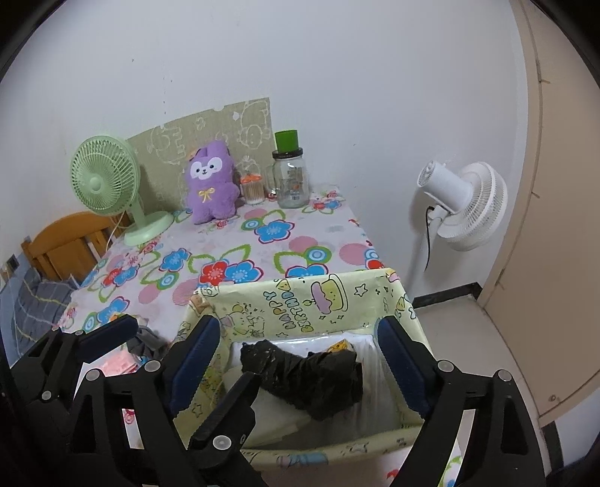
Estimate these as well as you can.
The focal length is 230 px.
Compute the depth of point 205,101 in camera coordinates. Give it in cm. Digits only.
Answer: 48.7
What is the distance between the camera and point 309,107, in cm? Digits only.
Answer: 52.9
In this picture, how far from the camera is point 309,68, in cm? Digits only.
Answer: 46.1
Where along the depth axis is point 330,271, counting from the camera, in cm? Digits only.
Answer: 35.8
Estimate depth: point 230,204. Give it in cm. Digits only.
Answer: 54.5
Depth of point 409,284 from the viewer, in cm? Digits only.
Answer: 95.3
Let me know the depth of point 380,364. Give it in cm. Digits only.
Answer: 20.5
